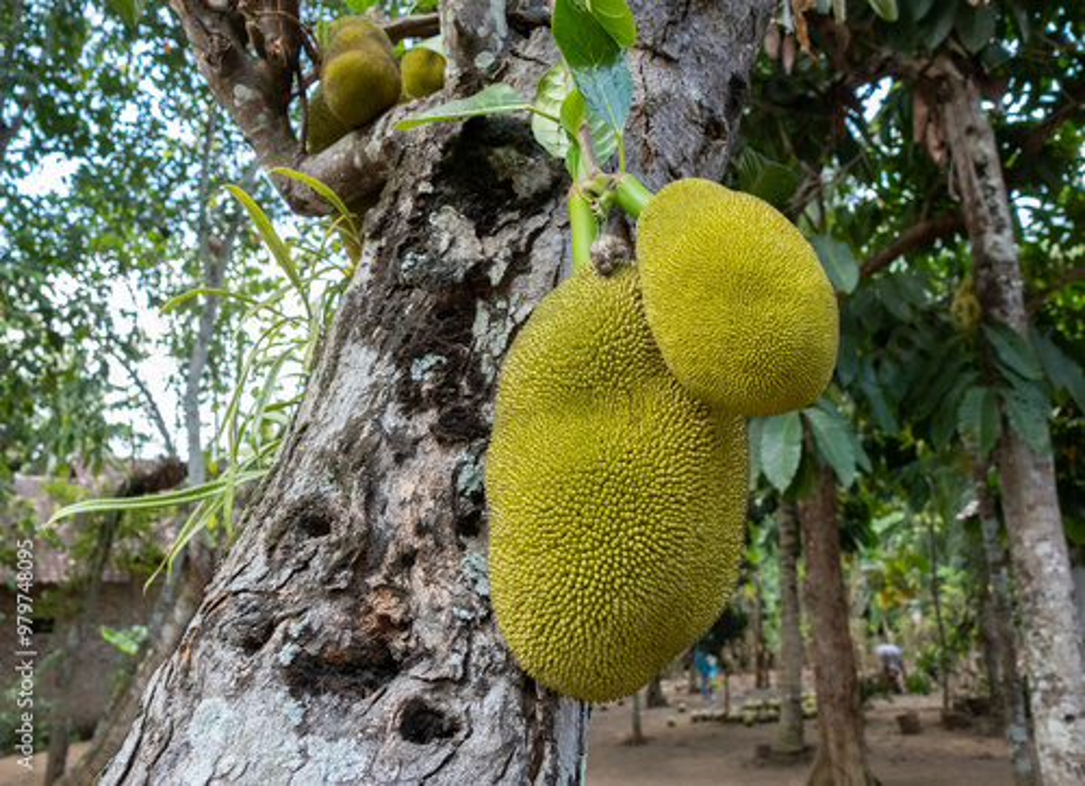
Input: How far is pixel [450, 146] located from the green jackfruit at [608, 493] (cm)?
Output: Close to 45.6 cm.
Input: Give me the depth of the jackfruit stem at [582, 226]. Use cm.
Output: It's roughly 119.8 cm from the lens.
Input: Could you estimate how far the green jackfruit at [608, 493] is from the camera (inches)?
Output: 41.3 in, roughly.
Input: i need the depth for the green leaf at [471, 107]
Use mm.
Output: That's 1168 mm.
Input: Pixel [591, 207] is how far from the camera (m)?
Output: I'd say 1.206 m.
